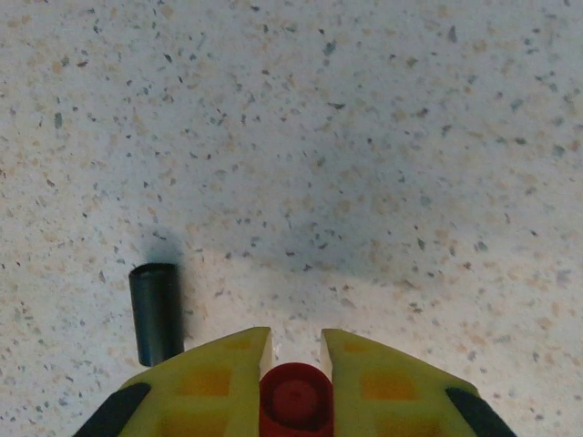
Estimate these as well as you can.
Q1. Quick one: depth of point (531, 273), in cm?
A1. Around 10.2 cm.

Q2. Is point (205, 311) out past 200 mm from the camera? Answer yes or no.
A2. no

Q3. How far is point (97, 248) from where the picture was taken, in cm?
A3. Approximately 12.7 cm.

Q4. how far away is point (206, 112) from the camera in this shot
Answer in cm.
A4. It's 11.2 cm away.

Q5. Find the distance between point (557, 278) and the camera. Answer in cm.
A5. 10.1 cm or so.

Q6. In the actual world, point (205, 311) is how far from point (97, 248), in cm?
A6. Roughly 4.6 cm.

